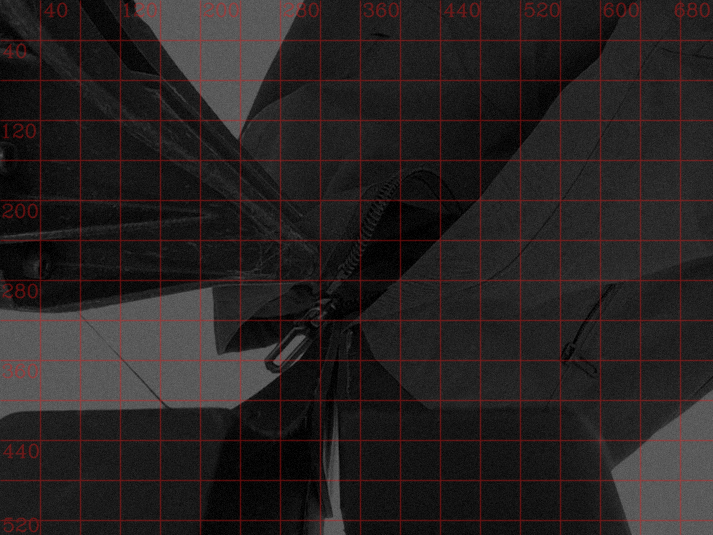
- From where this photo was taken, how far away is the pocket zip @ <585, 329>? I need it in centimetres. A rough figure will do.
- 29 centimetres
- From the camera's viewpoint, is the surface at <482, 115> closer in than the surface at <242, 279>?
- No
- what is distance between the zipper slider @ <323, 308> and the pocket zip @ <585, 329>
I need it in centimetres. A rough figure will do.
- 22 centimetres
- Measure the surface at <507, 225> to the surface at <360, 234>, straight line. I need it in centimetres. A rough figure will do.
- 5 centimetres
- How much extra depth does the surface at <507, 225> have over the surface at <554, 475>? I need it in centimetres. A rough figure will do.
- 12 centimetres
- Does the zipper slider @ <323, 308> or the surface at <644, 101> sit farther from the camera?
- The surface at <644, 101>
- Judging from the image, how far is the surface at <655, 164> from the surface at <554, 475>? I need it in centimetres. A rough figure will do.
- 24 centimetres
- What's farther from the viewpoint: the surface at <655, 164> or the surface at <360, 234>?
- The surface at <655, 164>
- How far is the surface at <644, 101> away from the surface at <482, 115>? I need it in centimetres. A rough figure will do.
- 10 centimetres
